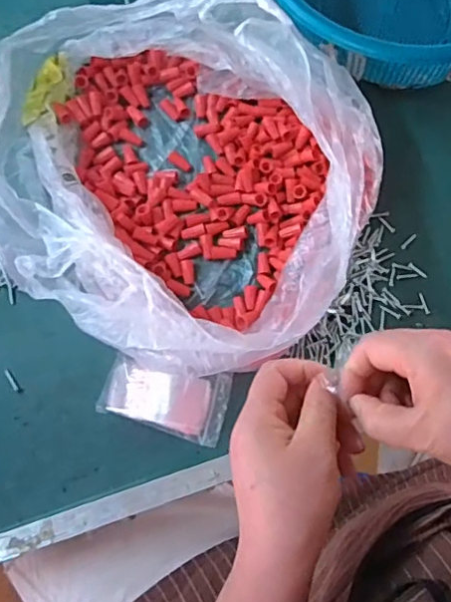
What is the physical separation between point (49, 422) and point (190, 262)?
178mm

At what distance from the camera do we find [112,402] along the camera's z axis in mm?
482

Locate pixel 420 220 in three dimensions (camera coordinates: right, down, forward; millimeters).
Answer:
(189, -77, 521)

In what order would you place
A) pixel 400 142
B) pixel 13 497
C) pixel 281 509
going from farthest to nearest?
pixel 400 142 → pixel 13 497 → pixel 281 509

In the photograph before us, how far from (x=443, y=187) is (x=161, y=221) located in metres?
0.28

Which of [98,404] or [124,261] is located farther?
[98,404]

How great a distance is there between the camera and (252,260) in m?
0.52

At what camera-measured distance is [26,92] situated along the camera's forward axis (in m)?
0.53

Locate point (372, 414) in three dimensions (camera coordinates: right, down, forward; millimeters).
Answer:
(88, 67, 328)

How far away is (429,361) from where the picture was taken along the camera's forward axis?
31.2 centimetres

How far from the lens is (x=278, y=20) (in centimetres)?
47.8

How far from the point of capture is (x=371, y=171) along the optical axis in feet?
1.63

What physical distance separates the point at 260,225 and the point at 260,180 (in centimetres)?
4.4

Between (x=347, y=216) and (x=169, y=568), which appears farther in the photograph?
(x=169, y=568)

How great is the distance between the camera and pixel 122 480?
48.3 cm

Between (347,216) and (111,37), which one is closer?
(347,216)

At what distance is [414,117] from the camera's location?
53.9 centimetres

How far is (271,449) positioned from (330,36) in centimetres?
35.7

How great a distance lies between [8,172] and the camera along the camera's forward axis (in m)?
0.53

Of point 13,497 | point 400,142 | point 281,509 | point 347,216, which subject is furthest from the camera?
point 400,142

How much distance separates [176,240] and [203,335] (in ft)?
0.45

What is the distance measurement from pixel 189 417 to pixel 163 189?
208 mm

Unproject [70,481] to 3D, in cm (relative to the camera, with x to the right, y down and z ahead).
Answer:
(-12.3, 14.5, 48.0)
